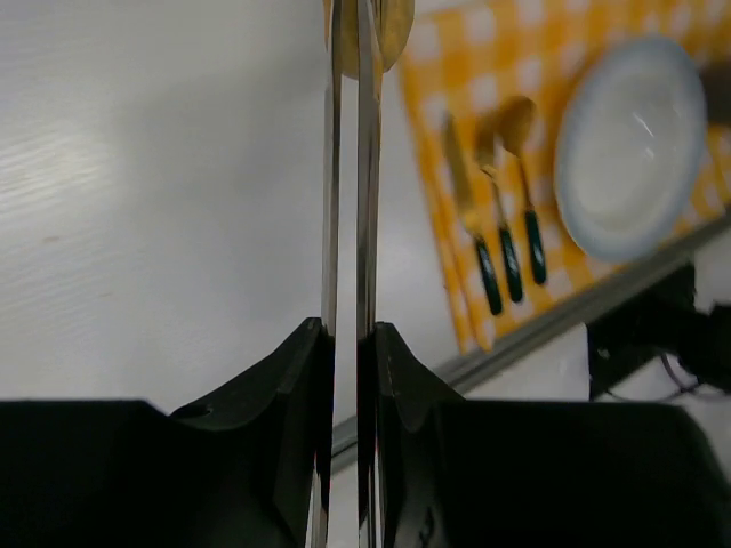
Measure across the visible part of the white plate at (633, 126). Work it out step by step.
Actual size ≈ 20.2 cm
Opposite edges: (602, 258), (657, 36)
Apparent size = sqrt((657 - 602)^2 + (258 - 36)^2) = 229 px
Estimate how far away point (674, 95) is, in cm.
44.2
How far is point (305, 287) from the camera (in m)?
0.350
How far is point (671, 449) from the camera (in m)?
0.034
